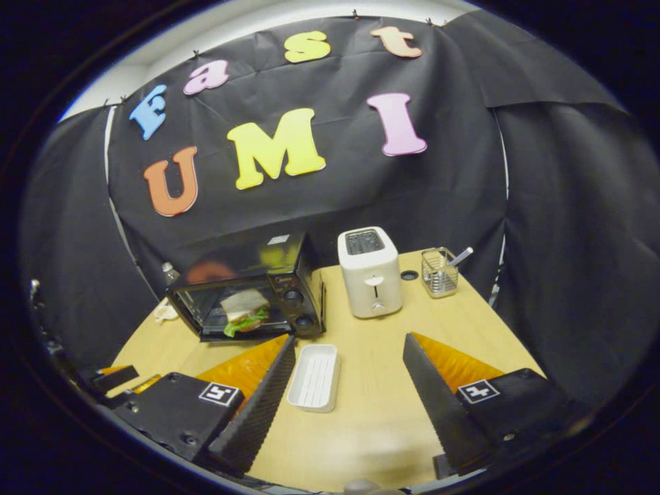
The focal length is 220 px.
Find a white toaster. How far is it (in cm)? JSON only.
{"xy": [366, 249], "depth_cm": 47.0}
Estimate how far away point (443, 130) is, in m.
0.614
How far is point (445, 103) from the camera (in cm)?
56.9
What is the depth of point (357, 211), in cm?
74.0
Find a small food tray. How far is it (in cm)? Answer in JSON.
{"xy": [314, 380], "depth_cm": 33.9}
